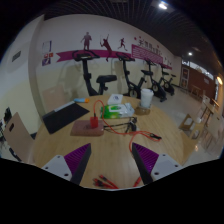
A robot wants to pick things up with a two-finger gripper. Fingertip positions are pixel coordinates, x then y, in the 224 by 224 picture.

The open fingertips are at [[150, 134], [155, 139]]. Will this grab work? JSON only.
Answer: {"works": false, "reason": "slips"}

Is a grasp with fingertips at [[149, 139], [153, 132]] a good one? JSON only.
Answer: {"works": true}

